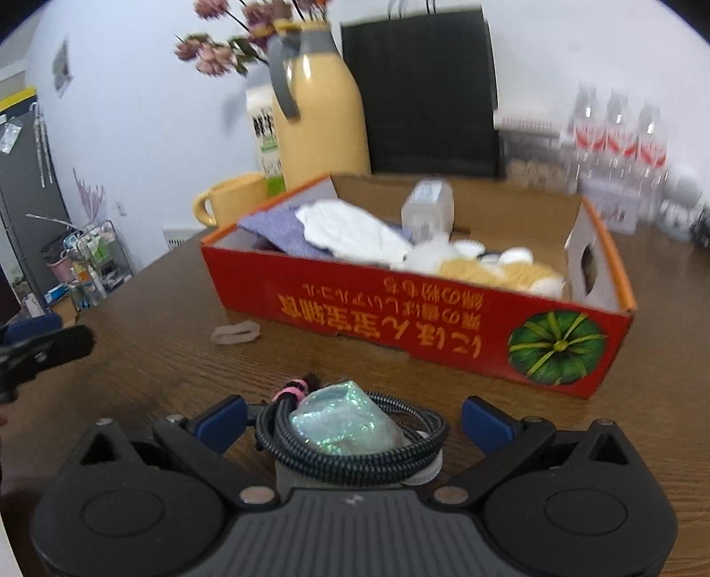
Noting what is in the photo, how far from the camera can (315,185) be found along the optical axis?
1.282 ft

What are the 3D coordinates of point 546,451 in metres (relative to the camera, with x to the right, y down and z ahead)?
(0.053, 0.037, 0.076)

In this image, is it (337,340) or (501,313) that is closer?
(501,313)

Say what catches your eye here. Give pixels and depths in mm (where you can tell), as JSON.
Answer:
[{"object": "pale hair band", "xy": [235, 333]}, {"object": "coiled black cable", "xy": [355, 453]}, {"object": "red cardboard box", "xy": [400, 311], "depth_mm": 202}]

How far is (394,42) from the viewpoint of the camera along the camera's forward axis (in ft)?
1.265

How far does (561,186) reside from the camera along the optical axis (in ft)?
1.272

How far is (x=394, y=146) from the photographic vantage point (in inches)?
19.69

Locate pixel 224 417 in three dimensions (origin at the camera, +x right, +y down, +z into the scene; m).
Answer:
(-0.047, 0.035, 0.108)

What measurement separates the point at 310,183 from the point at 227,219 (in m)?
0.161

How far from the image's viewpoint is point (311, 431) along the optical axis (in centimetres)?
12.6

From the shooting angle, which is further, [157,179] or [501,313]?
[157,179]

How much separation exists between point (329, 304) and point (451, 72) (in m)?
0.422

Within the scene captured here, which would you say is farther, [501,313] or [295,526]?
[501,313]

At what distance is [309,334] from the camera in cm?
25.8

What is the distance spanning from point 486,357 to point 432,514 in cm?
15.7

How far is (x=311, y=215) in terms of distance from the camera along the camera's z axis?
292 mm

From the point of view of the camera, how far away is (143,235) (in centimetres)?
127.8

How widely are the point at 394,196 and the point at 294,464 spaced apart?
13.90 inches
